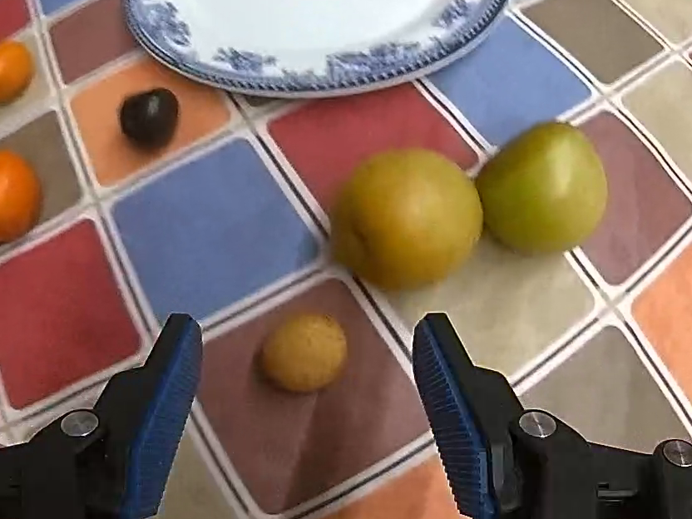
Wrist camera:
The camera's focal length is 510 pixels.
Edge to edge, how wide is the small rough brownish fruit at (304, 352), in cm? 3.0 cm
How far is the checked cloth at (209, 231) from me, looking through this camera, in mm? 202 mm
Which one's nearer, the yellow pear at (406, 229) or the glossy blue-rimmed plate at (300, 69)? The yellow pear
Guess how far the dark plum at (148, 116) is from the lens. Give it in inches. 8.2 in
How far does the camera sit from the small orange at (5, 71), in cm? 23.6 cm
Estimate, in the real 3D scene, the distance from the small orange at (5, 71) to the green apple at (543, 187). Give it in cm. 25.9 cm
